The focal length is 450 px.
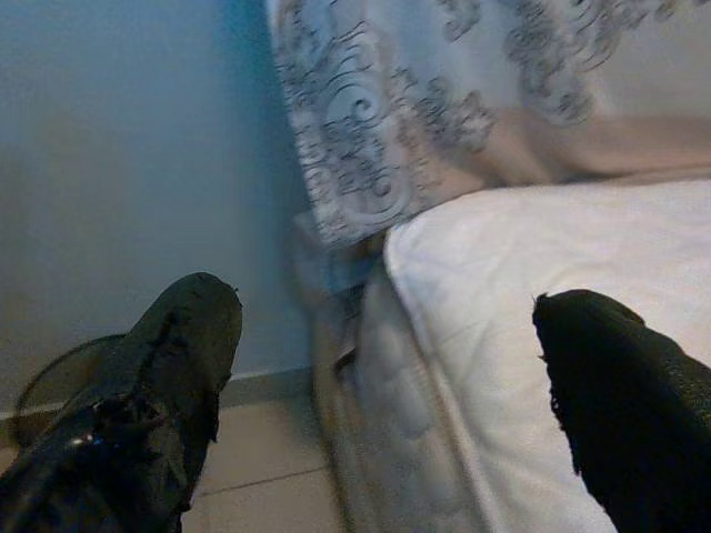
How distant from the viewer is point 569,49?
52.6 cm

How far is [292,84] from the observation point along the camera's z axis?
0.48m

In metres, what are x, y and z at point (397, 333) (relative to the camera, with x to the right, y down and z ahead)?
(0.042, 0.074, 0.462)

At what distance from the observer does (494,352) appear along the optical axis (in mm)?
381

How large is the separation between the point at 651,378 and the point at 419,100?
1.593ft

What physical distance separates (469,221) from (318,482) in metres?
0.59

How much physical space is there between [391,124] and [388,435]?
12.84 inches

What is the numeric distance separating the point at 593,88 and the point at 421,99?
224 mm

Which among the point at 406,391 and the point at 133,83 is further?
the point at 133,83

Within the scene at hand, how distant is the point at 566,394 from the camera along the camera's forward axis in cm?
8.9

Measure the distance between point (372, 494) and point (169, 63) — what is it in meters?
0.61

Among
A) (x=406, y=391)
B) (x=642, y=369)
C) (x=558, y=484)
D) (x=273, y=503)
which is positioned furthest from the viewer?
(x=273, y=503)

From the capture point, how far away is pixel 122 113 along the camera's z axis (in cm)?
62.2

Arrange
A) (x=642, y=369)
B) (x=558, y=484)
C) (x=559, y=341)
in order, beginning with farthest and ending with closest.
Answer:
(x=558, y=484) → (x=559, y=341) → (x=642, y=369)

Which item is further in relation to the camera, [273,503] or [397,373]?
[273,503]

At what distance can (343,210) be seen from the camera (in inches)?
19.43

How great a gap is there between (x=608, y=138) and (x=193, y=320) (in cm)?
63.7

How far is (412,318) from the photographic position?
1.451 feet

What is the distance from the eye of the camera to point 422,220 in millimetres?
503

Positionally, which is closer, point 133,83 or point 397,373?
point 397,373

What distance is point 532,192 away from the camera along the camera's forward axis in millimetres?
560

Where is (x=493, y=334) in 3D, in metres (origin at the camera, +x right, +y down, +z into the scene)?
(0.119, 0.064, 0.392)

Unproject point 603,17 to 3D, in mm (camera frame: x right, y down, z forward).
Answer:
(287, -283, 522)
